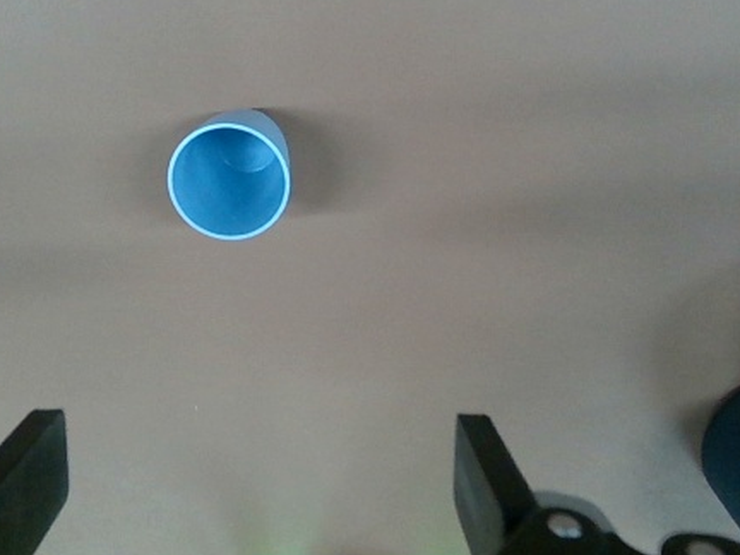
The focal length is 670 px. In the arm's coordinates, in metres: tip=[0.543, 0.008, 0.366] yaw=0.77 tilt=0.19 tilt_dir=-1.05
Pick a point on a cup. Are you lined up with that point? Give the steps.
Cup: at (228, 177)
Going straight down, the gripper lands at: (313, 127)
Gap right in the image ≈ -0.065 m
Gap up in the image ≈ -0.035 m
Image right, in the arm's axes = (cos(yaw), sin(yaw)) = (cos(0.77), sin(0.77)) = (0.718, 0.696)
Image up, in the arm's axes = (-sin(yaw), cos(yaw)) = (-0.696, 0.718)
Move = gap right × image right + gap up × image up = -0.065 × (0.718, 0.696) + (-0.035) × (-0.696, 0.718) = (-0.022, -0.070) m
New position = tip + move = (0.543, 0.008) + (-0.022, -0.070) = (0.521, -0.062) m
Length of the move = √((-0.022)² + (-0.070)²) = 0.073 m
Lined up (within 0.02 m)? 0.073 ≥ 0.02, so no
